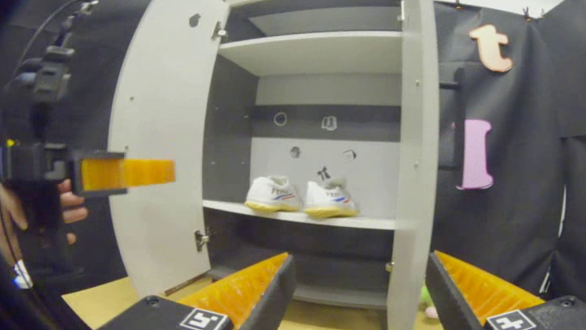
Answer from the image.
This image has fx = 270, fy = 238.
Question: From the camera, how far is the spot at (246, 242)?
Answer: 818mm

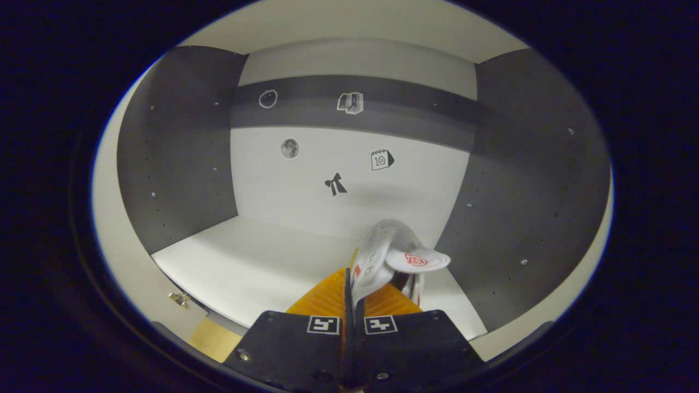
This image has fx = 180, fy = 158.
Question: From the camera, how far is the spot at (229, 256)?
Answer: 221mm

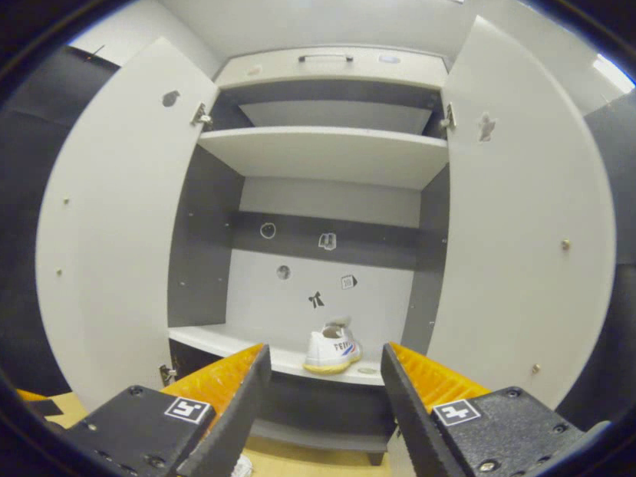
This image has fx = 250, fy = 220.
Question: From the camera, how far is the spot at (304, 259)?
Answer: 619mm

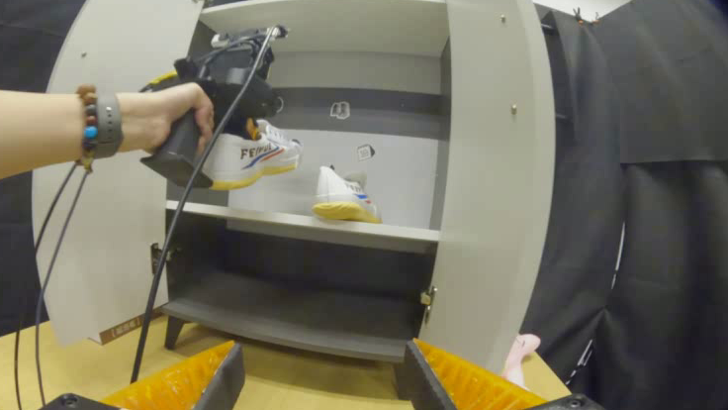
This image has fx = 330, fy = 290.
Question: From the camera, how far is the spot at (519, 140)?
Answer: 195mm

